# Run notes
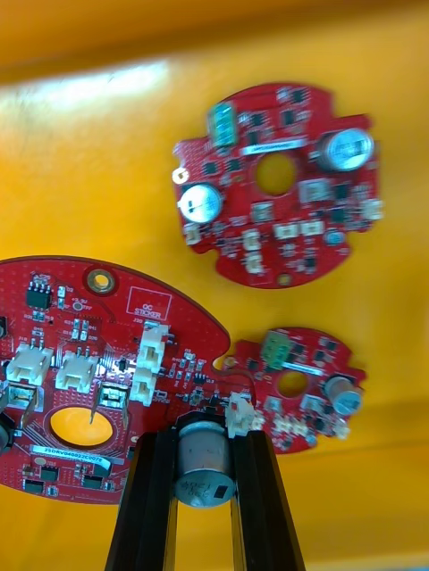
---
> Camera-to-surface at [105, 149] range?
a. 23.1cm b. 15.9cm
b.
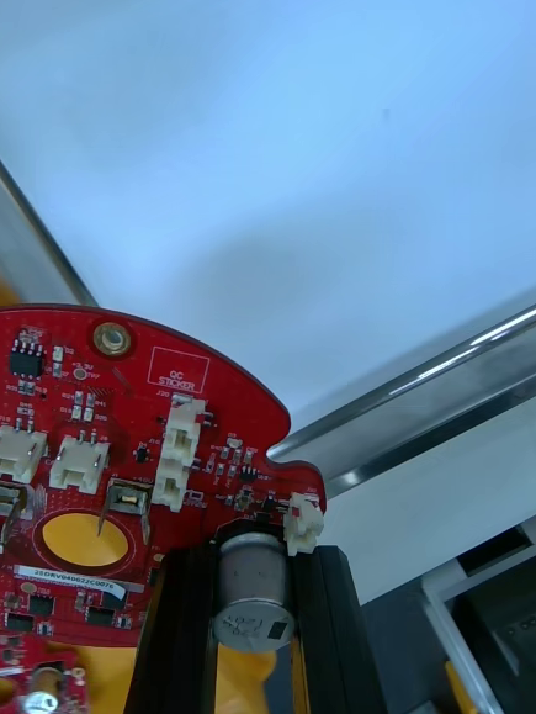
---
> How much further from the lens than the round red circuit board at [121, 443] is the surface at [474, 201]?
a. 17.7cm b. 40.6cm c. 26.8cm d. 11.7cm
d.
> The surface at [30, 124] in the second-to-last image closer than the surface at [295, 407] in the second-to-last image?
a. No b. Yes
b.
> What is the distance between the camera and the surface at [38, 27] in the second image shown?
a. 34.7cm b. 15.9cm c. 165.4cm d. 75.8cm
b.
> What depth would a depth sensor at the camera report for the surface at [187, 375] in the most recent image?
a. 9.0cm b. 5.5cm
a.
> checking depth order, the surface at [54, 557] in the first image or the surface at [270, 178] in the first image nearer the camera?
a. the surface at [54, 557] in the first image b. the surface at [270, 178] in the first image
b.
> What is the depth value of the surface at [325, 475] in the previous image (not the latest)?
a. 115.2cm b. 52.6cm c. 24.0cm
c.
